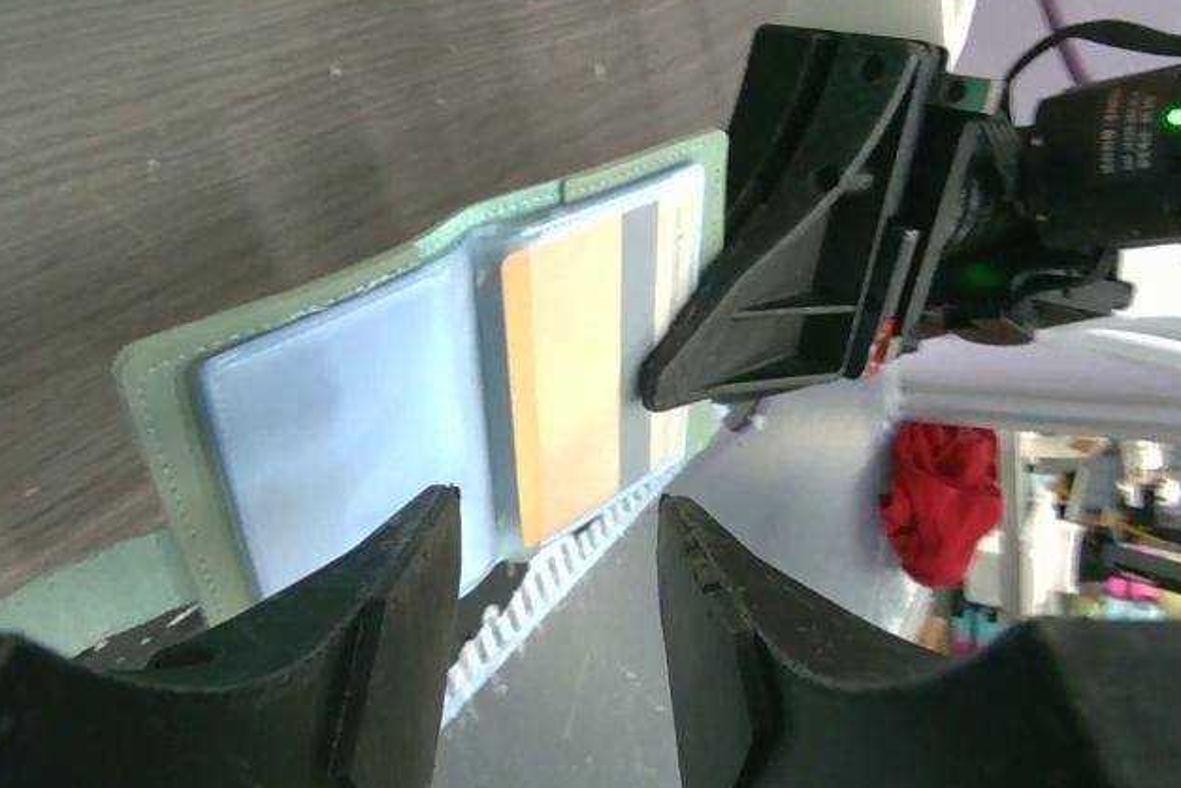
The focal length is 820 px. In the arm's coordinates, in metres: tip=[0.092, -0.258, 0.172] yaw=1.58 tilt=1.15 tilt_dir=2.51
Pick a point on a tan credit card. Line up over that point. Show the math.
Tan credit card: pixel (599, 279)
Where the gripper would land: (137, 454)
Offset right in the image ≈ 0.045 m
Offset up in the image ≈ 0.047 m
Image right, in the arm's axes = (cos(yaw), sin(yaw)) = (cos(1.58), sin(1.58)) = (-0.009, 1.000)
Image up, in the arm's axes = (-sin(yaw), cos(yaw)) = (-1.000, -0.009)
Move = offset right * image right + offset up * image up = 0.045 * (-0.009, 1.000) + 0.047 * (-1.000, -0.009) = (-0.047, 0.045) m
New position = tip + move = (0.092, -0.258) + (-0.047, 0.045) = (0.045, -0.213) m
Distance to move = sqrt((-0.047)^2 + 0.045^2) = 0.065 m
Lined up before moving (within 0.02 m)? 0.065 >= 0.02, so no
